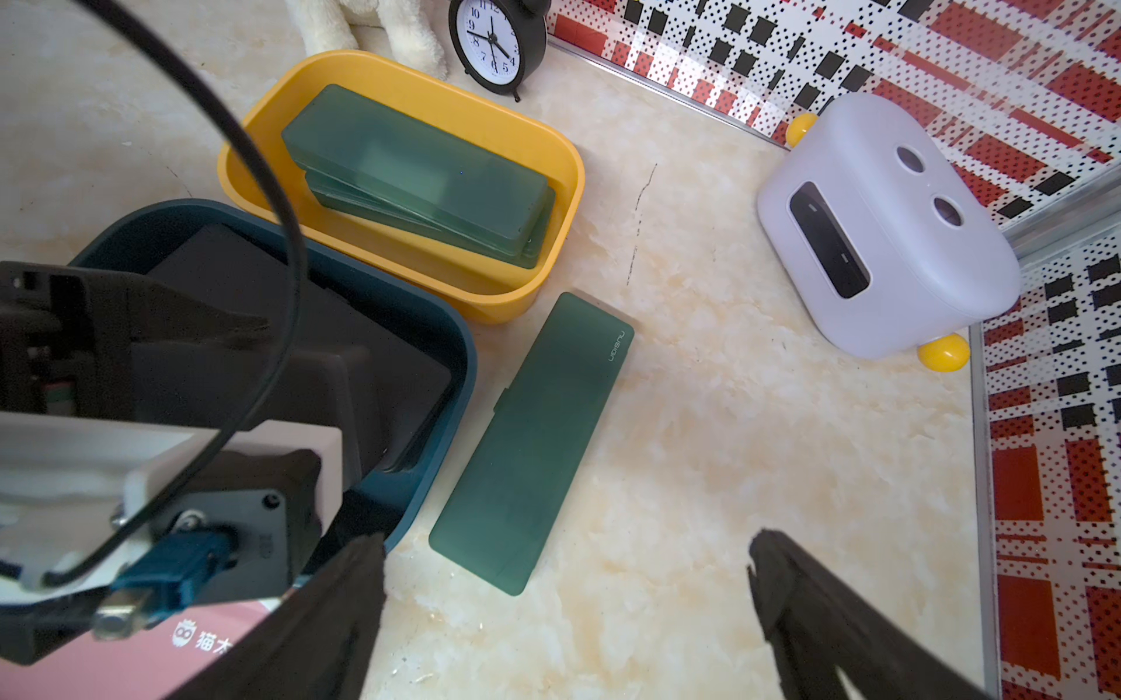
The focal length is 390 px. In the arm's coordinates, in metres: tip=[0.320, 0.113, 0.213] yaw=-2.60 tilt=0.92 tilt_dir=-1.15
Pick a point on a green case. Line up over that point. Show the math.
Green case: at (492, 528)
Where the gripper would land: (524, 553)
Gap right in the picture ≈ -0.021 m
Gap up in the picture ≈ 0.013 m
Picture right, in the arm's axes = (cos(yaw), sin(yaw)) = (cos(-2.60), sin(-2.60)) = (-0.857, -0.516)
Picture up, in the arm's axes = (-sin(yaw), cos(yaw)) = (0.516, -0.857)
Move = gap right · picture right + gap up · picture up = -0.021 · (-0.857, -0.516) + 0.013 · (0.516, -0.857) = (0.025, 0.000) m
Goal = tip + move = (0.320, 0.113) + (0.025, 0.000) = (0.345, 0.113) m
Length of the move = √(0.025² + 0.000²) = 0.025 m
Lined up before moving (within 0.02 m)? 0.025 ≥ 0.02, so no
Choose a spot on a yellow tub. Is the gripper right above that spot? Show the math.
Yellow tub: at (422, 258)
Where the gripper would land: (524, 553)
Gap right in the picture ≈ -0.099 m
Gap up in the picture ≈ 0.214 m
Picture right, in the arm's axes = (cos(yaw), sin(yaw)) = (cos(-2.60), sin(-2.60)) = (-0.857, -0.516)
Picture up, in the arm's axes = (-sin(yaw), cos(yaw)) = (0.516, -0.857)
Move = gap right · picture right + gap up · picture up = -0.099 · (-0.857, -0.516) + 0.214 · (0.516, -0.857) = (0.195, -0.132) m
Goal = tip + move = (0.320, 0.113) + (0.195, -0.132) = (0.515, -0.019) m
Length of the move = √(0.195² + (-0.132)²) = 0.235 m
Lined up (within 0.02 m)? 0.235 ≥ 0.02, so no
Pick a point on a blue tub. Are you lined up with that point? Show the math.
Blue tub: at (142, 239)
Where the gripper would land: (524, 553)
Gap right in the picture ≈ -0.263 m
Gap up in the picture ≈ 0.172 m
Picture right, in the arm's axes = (cos(yaw), sin(yaw)) = (cos(-2.60), sin(-2.60)) = (-0.857, -0.516)
Picture up, in the arm's axes = (-sin(yaw), cos(yaw)) = (0.516, -0.857)
Move = gap right · picture right + gap up · picture up = -0.263 · (-0.857, -0.516) + 0.172 · (0.516, -0.857) = (0.314, -0.012) m
Goal = tip + move = (0.320, 0.113) + (0.314, -0.012) = (0.634, 0.101) m
Length of the move = √(0.314² + (-0.012)²) = 0.314 m
Lined up (within 0.02 m)? 0.314 ≥ 0.02, so no
